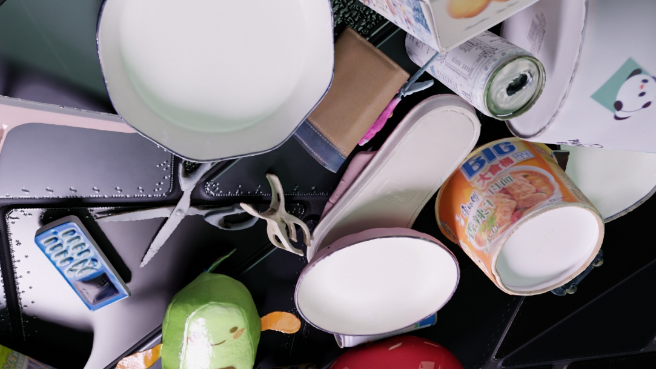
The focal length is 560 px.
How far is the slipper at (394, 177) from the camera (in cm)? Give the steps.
Opposite edges: (443, 94), (309, 260)
Actual size across the line of sight ≈ 24.0 cm
Size in the image = √((443 - 309)² + (260 - 94)²) = 213 px
Depth = focal length × actual size / size in the image = 560 × 24.0 / 213 = 63.1 cm
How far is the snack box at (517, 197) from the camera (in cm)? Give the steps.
Opposite edges: (441, 228), (564, 165)
Actual size across the line of sight ≈ 16.8 cm
Size in the image = √((564 - 441)² + (228 - 165)²) = 138 px
Depth = focal length × actual size / size in the image = 560 × 16.8 / 138 = 68.2 cm
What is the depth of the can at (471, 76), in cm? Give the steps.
Opposite edges: (406, 34), (524, 112)
Actual size across the line of sight ≈ 12.8 cm
Size in the image = √((524 - 406)² + (112 - 34)²) = 141 px
Depth = focal length × actual size / size in the image = 560 × 12.8 / 141 = 50.8 cm
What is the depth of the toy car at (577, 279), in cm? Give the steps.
Opposite edges: (553, 294), (603, 253)
Actual size across the line of sight ≈ 9.5 cm
Size in the image = √((603 - 553)² + (294 - 253)²) = 65 px
Depth = focal length × actual size / size in the image = 560 × 9.5 / 65 = 81.8 cm
